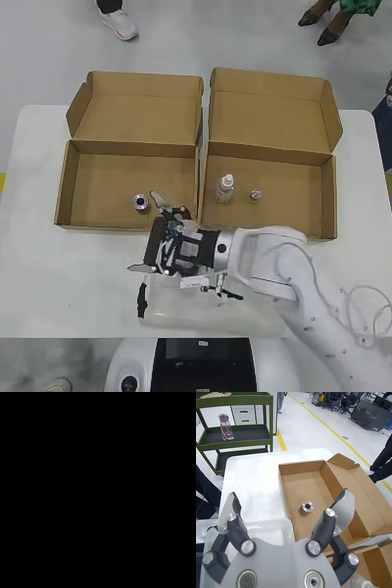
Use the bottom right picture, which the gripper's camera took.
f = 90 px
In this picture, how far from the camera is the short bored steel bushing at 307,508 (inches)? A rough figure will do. 12 in
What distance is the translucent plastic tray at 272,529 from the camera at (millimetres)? 286 mm
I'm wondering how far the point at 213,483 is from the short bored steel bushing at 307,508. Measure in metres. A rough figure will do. 1.24 m
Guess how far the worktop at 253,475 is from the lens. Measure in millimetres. 386 mm
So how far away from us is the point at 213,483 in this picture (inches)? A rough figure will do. 38 in
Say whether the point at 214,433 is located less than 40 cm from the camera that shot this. No
